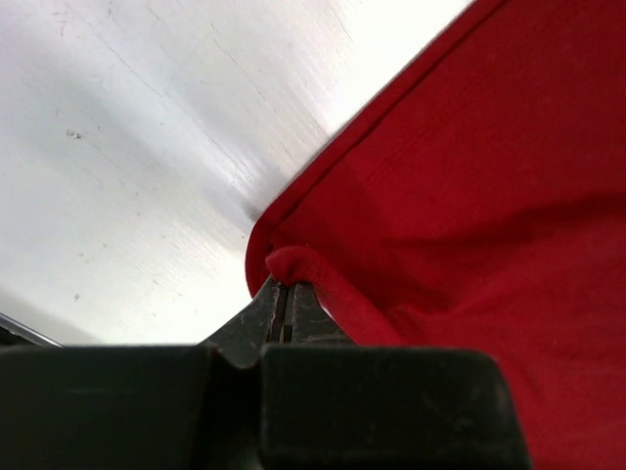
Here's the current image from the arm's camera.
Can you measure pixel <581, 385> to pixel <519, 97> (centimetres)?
roughly 23.8 centimetres
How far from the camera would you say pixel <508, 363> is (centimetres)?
roughly 26.9 centimetres
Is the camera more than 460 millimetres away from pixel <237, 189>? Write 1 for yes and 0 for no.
0
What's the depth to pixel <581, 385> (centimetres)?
roughly 28.8 centimetres
